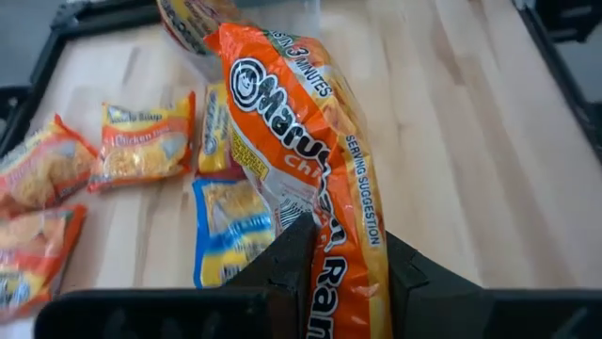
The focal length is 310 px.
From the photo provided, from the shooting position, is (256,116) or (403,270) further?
(256,116)

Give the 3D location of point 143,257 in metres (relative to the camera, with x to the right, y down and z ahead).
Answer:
(-0.179, 0.095, 0.338)

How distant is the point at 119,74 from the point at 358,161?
521 millimetres

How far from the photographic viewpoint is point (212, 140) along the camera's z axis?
353mm

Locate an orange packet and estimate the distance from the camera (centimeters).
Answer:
[301, 122], 8.7 centimeters

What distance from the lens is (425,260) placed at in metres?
0.07

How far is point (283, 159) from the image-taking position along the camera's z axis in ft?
0.31

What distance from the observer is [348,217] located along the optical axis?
77 mm

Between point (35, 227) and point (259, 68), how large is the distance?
39.0 centimetres

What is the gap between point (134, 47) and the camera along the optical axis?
501mm

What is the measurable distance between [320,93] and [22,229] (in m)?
0.42

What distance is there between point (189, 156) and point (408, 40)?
327 millimetres

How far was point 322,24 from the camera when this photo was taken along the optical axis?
451 millimetres

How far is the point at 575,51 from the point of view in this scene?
1.186 feet

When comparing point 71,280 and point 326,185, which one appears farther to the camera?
point 71,280

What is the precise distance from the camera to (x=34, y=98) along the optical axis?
469 mm

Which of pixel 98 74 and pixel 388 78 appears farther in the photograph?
pixel 98 74

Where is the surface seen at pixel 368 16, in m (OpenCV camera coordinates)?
(0.095, -0.228, 0.444)
